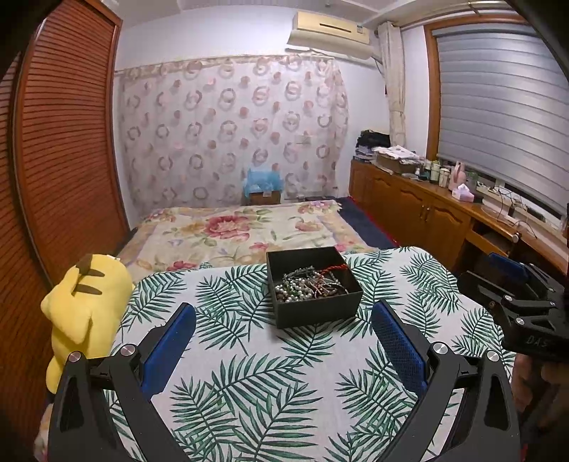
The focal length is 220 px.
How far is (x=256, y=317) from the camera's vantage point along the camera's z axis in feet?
1.057

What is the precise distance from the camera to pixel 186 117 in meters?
1.640

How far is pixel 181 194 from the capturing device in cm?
197.8

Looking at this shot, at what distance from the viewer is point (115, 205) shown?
3.179 feet

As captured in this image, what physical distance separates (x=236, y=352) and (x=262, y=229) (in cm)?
98.3

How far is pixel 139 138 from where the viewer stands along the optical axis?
158.5cm

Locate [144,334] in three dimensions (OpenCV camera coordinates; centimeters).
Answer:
(-22.0, 14.5, 27.1)

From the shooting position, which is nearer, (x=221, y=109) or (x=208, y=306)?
(x=208, y=306)

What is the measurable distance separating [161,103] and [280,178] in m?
1.426

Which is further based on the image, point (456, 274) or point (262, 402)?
point (456, 274)

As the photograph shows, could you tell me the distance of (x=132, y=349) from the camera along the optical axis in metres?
0.061

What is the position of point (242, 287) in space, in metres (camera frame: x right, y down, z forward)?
(-0.076, 0.081, 0.383)

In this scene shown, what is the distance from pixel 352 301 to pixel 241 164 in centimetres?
197.5

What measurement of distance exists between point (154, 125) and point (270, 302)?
2.088 metres

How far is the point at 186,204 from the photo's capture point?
2.034 metres

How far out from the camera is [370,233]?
117.4 centimetres

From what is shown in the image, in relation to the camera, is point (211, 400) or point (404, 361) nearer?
point (404, 361)

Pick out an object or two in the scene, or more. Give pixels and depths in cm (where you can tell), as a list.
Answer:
- palm-leaf cloth [248, 372]: 24.0 cm
- yellow plush toy [89, 305]
- black open box [316, 309]: 29.2 cm
- floral cover [242, 227]: 122.0 cm
- slatted wooden wardrobe [67, 141]
